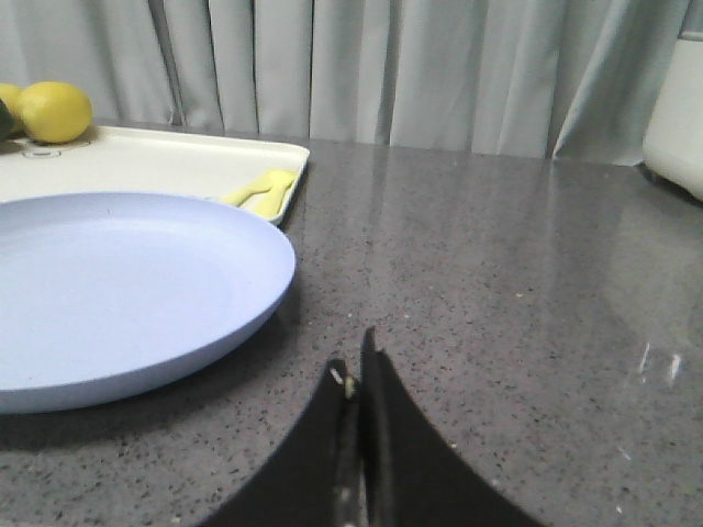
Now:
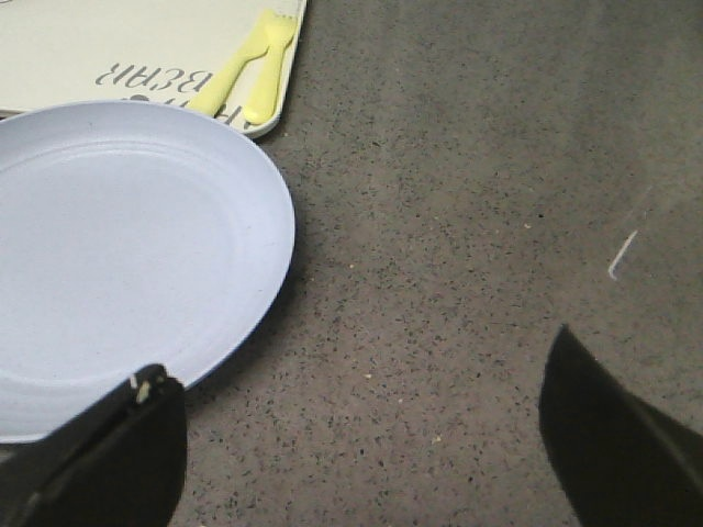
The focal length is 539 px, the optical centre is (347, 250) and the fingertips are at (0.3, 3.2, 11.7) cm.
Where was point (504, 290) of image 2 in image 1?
[505, 336]
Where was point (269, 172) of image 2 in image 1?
[276, 237]
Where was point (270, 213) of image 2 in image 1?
[271, 263]
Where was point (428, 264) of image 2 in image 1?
[426, 316]
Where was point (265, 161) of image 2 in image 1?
[274, 231]
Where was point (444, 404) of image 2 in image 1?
[456, 419]
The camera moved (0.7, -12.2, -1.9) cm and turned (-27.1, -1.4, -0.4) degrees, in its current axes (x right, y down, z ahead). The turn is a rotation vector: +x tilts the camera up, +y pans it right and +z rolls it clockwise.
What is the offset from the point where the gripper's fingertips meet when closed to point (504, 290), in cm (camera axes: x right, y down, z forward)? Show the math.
Match in image 1: (505, 336)
Lens distortion: small
Corrected for the turn = (505, 336) rotated by (27.1, 1.4, 0.4) degrees = (526, 75)
Parallax in y = 75 - 290 = -215 px
Pixels from centre = 75 - 250 = -175 px
Depth = (focal length * move down - pixels from centre * move ahead) / parallax = (539 * (-12.2) - (-175) * (-1.9)) / (-215) = (-6575.8 - 332.5) / (-215) = -6908.3 / (-215) = 32.1 cm
Right of the camera = (x - centre x) * depth / focal length = (504 - 347) * 32.1 / 539 = 9.4 cm
Down from the camera = (y - centre y) * depth / focal length = (290 - 250) * 32.1 / 539 = 2.4 cm
Offset = (right, down, depth) - fingertips = (9.4, 2.4, 32.1) - (0.3, 3.2, 11.7) = (9.1, -0.8, 20.4) cm
Is that point where the fingertips would close? no
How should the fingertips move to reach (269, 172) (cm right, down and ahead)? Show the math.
Match in image 1: (276, 237)
Lens distortion: small
Corrected for the turn = (276, 237) rotated by (27.1, 1.4, 0.4) degrees = (282, -42)
Parallax in y = -42 - 172 = -214 px
Pixels from centre = -42 - 250 = -292 px
Depth = (focal length * move down - pixels from centre * move ahead) / parallax = (539 * (-12.2) - (-292) * (-1.9)) / (-214) = (-6575.8 - 554.8) / (-214) = -7130.6 / (-214) = 33.3 cm
Right of the camera = (x - centre x) * depth / focal length = (269 - 347) * 33.3 / 539 = -4.8 cm
Down from the camera = (y - centre y) * depth / focal length = (172 - 250) * 33.3 / 539 = -4.8 cm
Offset = (right, down, depth) - fingertips = (-4.8, -4.8, 33.3) - (0.3, 3.2, 11.7) = (-5.1, -8.0, 21.6) cm
Is that point where the fingertips would close? no
